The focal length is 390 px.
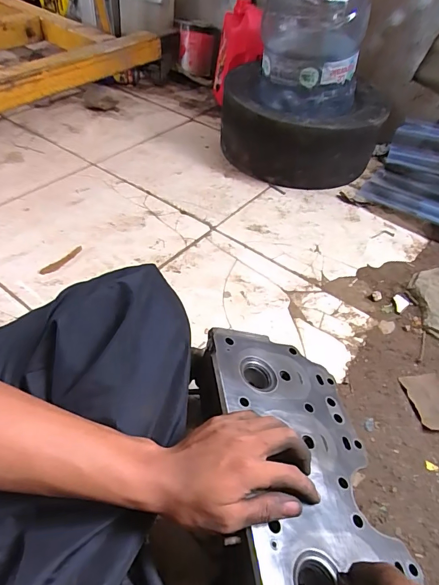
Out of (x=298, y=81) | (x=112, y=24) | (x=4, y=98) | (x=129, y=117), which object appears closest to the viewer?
(x=298, y=81)

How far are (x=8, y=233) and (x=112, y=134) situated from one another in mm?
507

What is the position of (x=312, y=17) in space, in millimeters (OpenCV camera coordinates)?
(193, -571, 814)

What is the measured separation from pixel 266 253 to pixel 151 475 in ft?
1.899

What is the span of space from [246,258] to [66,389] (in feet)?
1.737

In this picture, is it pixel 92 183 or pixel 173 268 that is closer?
pixel 173 268

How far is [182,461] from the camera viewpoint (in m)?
0.356

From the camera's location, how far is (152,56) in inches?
49.00

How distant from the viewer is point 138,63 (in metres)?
1.244

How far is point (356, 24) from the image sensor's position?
2.650ft

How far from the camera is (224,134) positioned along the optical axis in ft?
3.229

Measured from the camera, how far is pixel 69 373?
369 mm

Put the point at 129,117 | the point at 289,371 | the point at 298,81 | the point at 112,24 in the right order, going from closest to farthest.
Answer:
the point at 289,371, the point at 298,81, the point at 129,117, the point at 112,24

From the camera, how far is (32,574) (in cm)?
32.3

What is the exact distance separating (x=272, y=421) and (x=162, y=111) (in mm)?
1209

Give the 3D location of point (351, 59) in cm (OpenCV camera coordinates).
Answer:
(28.5, -50.6, 84.9)

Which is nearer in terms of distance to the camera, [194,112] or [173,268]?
[173,268]

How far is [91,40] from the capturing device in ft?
4.005

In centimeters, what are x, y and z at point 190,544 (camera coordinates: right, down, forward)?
(-3.5, 30.1, 46.9)

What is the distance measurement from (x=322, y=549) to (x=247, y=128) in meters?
0.824

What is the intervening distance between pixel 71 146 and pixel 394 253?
2.967 ft

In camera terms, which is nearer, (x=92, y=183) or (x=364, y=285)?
(x=364, y=285)

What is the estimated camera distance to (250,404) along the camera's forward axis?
435 mm
